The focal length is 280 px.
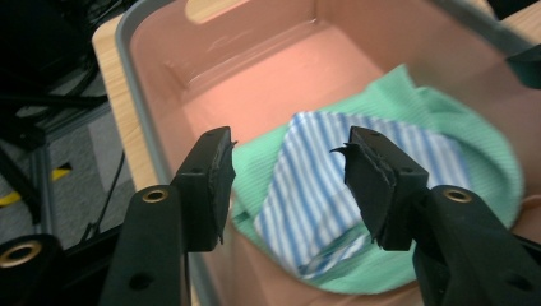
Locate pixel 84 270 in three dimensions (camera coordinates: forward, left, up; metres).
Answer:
(0.064, 0.043, -0.028)

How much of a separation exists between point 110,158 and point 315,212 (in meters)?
1.149

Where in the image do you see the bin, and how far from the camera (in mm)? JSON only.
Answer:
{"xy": [158, 134], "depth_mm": 163}

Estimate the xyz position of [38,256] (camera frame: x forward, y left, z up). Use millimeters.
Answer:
(56, 47, -21)

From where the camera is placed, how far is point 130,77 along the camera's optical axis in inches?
6.91

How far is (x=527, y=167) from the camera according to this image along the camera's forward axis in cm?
15.8

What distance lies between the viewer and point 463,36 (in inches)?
6.27

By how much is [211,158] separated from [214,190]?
11 millimetres

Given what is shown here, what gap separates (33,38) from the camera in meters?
1.125

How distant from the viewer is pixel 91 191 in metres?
1.057

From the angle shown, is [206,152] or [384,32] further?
[384,32]

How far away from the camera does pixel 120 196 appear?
1.024m

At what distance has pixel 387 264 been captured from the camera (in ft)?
0.570

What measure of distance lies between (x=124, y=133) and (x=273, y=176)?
17.2cm

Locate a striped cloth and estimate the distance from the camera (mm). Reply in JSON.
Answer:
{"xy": [332, 185], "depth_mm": 181}

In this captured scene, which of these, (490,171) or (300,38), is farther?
(300,38)

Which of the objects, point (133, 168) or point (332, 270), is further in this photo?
point (133, 168)

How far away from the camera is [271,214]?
0.589ft

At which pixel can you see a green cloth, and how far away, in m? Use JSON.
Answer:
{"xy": [472, 134], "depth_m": 0.171}

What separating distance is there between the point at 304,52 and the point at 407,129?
132mm
